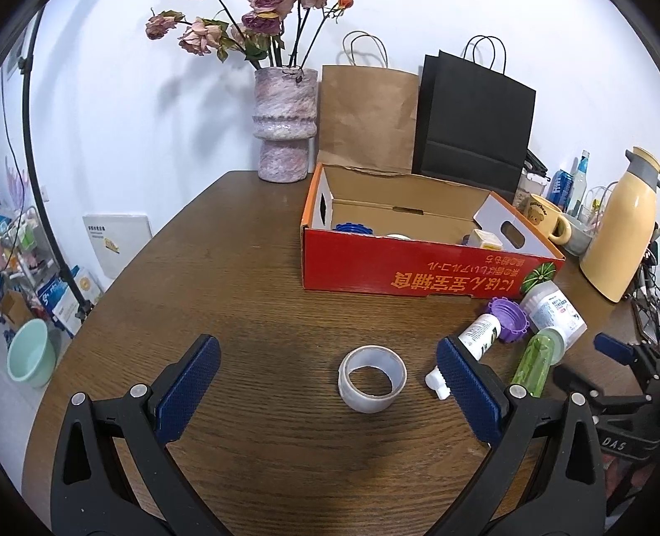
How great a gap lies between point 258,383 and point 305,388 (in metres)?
0.035

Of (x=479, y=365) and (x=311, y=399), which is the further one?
(x=311, y=399)

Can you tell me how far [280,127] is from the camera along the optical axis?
0.413 m

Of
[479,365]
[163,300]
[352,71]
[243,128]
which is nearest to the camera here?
[479,365]

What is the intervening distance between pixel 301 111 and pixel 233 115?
0.215 m

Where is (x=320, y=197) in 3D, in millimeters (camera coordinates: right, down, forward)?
(-12, -89, 314)

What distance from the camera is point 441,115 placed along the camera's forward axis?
39.4 cm

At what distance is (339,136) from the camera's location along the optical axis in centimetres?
48.3

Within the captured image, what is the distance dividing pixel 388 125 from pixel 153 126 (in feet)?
2.024

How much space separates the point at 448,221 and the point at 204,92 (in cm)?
62.5

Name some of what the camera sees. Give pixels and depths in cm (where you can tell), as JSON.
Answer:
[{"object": "red box", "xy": [429, 263], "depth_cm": 22.7}, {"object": "desk", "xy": [230, 288], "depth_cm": 24.7}, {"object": "small clear cup", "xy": [371, 378]}]

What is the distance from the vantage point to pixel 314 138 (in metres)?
0.532

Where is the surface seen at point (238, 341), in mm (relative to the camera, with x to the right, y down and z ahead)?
(-76, 62, 197)

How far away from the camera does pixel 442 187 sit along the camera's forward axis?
15.85 inches

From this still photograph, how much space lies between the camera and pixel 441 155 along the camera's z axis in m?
0.441

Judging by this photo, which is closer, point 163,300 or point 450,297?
point 163,300

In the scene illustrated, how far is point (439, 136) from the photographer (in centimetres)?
42.0

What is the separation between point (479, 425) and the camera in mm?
60
